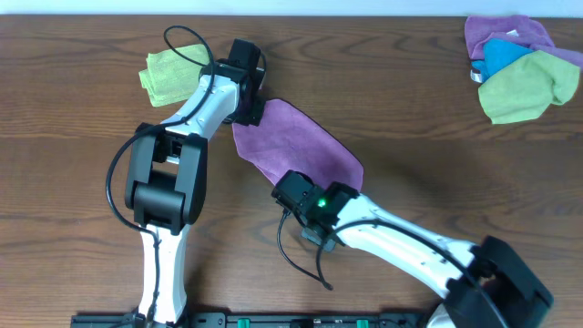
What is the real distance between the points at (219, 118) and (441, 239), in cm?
36.7
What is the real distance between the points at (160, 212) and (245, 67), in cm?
33.5
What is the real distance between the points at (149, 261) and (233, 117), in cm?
37.8
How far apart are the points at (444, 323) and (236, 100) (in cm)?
46.6
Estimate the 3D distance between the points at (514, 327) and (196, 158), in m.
0.408
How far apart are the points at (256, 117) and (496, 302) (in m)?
0.579
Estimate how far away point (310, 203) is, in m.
0.644
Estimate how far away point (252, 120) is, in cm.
88.2
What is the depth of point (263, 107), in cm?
88.5
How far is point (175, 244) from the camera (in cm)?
58.7
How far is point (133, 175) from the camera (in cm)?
54.4
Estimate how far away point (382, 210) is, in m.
0.538
